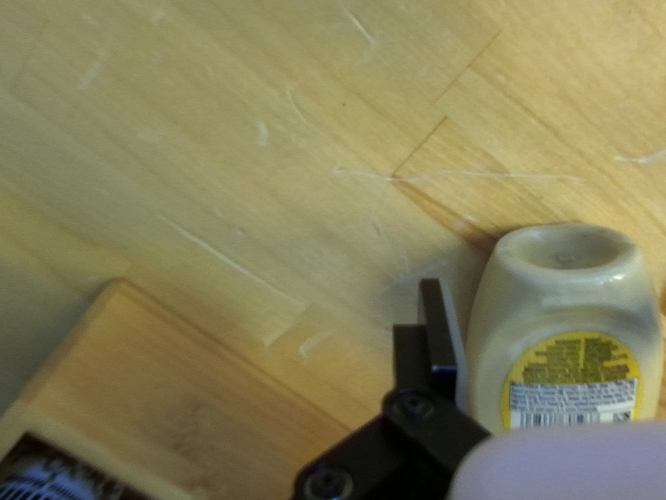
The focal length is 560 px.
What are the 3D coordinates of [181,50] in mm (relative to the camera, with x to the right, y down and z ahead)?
(-45, -59, 172)

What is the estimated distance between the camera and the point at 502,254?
176mm

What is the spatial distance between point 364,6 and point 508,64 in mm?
45

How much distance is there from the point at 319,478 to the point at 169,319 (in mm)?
135

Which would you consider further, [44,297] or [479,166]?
[44,297]

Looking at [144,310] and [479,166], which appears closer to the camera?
[479,166]

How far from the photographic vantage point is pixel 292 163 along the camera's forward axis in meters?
0.186

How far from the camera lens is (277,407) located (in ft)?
0.738

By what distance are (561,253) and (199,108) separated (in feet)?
0.401

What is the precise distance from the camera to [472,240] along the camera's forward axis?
19.3 centimetres

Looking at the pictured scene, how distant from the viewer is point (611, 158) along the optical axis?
17.4cm

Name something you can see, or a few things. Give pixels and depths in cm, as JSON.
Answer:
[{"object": "table", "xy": [290, 92], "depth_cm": 17.4}]

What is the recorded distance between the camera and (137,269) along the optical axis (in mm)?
212

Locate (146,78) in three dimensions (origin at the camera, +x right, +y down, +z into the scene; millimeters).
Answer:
(-56, -52, 177)

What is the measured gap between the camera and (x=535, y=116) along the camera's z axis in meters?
0.170

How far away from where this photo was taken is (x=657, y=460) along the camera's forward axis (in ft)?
0.235

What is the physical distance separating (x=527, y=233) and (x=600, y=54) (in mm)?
57

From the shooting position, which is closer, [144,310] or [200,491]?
[200,491]
